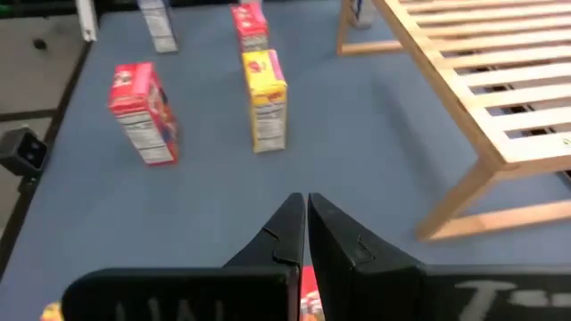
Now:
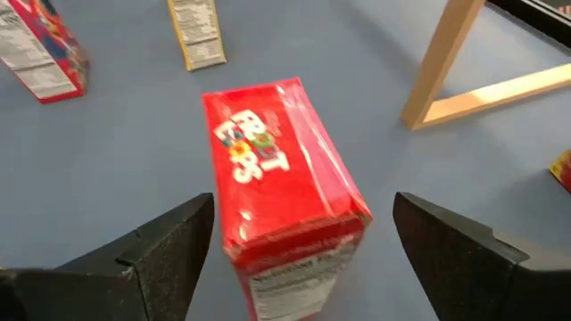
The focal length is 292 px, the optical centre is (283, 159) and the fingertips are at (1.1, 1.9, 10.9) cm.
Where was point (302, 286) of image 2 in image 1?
out of view
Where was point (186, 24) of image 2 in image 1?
[262, 128]
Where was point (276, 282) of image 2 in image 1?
out of view
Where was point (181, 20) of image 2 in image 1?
[259, 126]
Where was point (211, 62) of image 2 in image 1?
[273, 149]
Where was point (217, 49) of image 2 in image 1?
[280, 141]
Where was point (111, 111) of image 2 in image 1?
[195, 179]
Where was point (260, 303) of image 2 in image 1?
out of view
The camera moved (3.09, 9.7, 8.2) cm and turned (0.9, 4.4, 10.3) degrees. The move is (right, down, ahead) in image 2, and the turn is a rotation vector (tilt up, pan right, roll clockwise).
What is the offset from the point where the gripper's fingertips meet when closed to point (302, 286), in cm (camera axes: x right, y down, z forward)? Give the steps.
Same point in image 1: out of view, so can't triangulate
Estimated depth: about 11.2 cm
Right of the camera = (x - centre x) * depth / focal length = (302 - 283) * 11.2 / 292 = 0.7 cm
Down from the camera = (y - centre y) * depth / focal length = (286 - 159) * 11.2 / 292 = 4.9 cm
Offset = (right, down, depth) - fingertips = (0.7, 4.9, 11.2) - (1.1, 1.9, 10.9) = (-0.4, 3.0, 0.3) cm
Is that point where the fingertips would close? no
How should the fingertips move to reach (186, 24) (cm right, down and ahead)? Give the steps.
Same point in image 1: (262, 128)
Lens distortion: small
Corrected for the turn = (262, 128) rotated by (-0.9, -4.4, -10.3) degrees = (235, 139)
Parallax in y = 139 - 24 = 115 px
Pixels from centre = 139 - 159 = -20 px
Depth = (focal length * move down - pixels from centre * move ahead) / parallax = (292 * 9.7 - (-20) * 8.2) / 115 = (2832.4 - (-164)) / 115 = 2996.4 / 115 = 26.1 cm
Right of the camera = (x - centre x) * depth / focal length = (186 - 283) * 26.1 / 292 = -8.7 cm
Down from the camera = (y - centre y) * depth / focal length = (24 - 159) * 26.1 / 292 = -12.1 cm
Offset = (right, down, depth) - fingertips = (-8.7, -12.1, 26.1) - (1.1, 1.9, 10.9) = (-9.8, -14.0, 15.2) cm
Is that point where the fingertips would close? no
